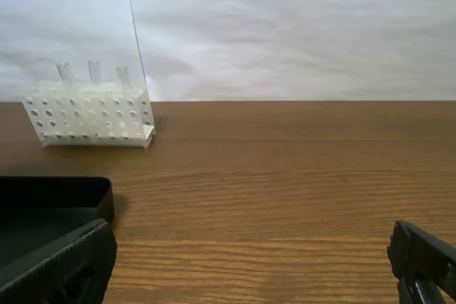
the black tray at (31, 208) along-axis offset from the gripper tips: 0.16 metres
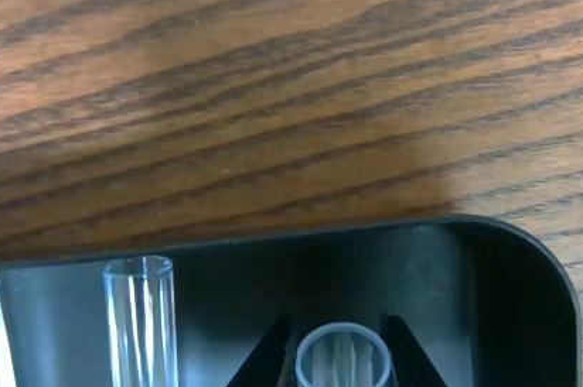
the test tube at (136, 277) along-axis offset from the gripper tips: 0.03 metres
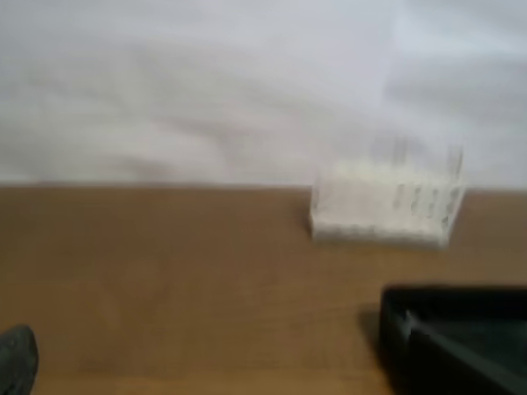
the black tray at (489, 347) along-axis offset from the gripper tips: 0.18 metres
